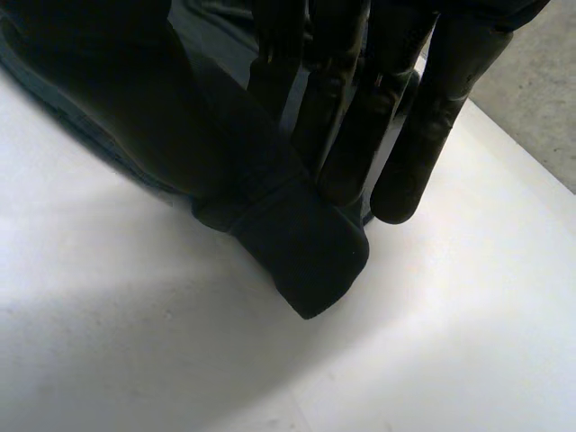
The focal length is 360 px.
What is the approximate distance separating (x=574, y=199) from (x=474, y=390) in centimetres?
44.8

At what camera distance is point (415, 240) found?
20.1cm

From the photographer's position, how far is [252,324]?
0.390 feet

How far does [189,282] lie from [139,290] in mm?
16

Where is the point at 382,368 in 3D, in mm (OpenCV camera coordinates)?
(36, 58, 131)

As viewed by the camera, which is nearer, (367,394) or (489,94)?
(367,394)

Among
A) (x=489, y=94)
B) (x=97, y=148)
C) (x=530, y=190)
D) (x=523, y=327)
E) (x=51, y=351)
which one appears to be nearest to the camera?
(x=51, y=351)

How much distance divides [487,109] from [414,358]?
536mm

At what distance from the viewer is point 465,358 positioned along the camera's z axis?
155 millimetres

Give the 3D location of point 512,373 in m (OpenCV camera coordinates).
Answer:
(0.106, 0.075, 0.163)

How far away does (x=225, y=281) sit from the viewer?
0.12m

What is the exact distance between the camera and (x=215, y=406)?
97 mm

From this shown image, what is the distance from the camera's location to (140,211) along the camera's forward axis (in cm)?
12.6

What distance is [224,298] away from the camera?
12.0cm

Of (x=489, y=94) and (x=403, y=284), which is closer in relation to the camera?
(x=403, y=284)

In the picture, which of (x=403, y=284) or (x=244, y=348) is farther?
(x=403, y=284)

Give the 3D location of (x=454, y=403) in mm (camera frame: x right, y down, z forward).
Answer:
(66, 74, 136)

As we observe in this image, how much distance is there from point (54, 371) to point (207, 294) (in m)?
0.05

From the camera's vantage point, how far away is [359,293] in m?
0.15

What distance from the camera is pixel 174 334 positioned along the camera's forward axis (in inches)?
4.15

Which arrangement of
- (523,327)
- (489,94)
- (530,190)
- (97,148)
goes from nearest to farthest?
(97,148) → (523,327) → (530,190) → (489,94)

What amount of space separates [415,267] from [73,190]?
0.16 m

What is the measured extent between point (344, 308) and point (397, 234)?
7.1 cm
